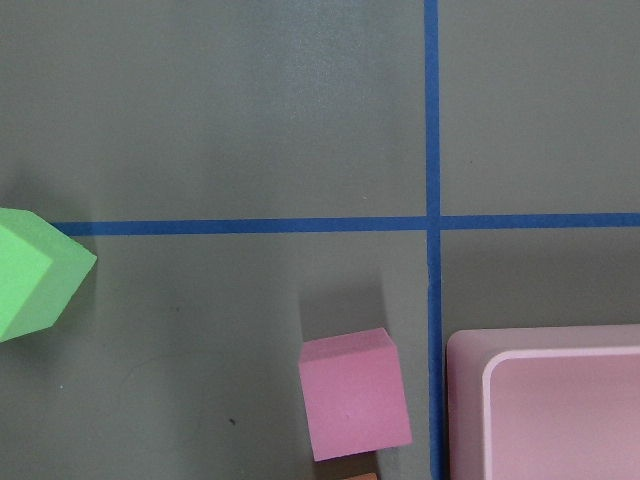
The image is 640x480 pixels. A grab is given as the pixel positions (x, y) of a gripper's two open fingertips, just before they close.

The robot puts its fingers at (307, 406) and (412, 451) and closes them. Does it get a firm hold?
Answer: No

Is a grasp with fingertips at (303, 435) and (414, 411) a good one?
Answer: Yes

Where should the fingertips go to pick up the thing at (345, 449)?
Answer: [[291, 396], [413, 376]]

